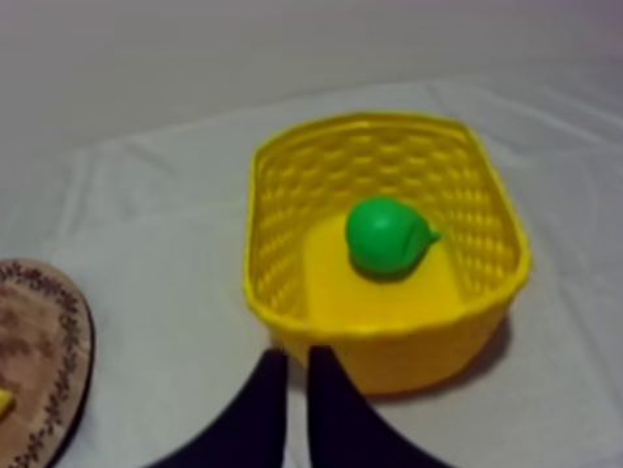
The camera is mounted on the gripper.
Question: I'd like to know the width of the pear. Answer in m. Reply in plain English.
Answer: Probably around 0.071 m.

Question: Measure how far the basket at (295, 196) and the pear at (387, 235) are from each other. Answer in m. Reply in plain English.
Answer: Approximately 0.090 m.

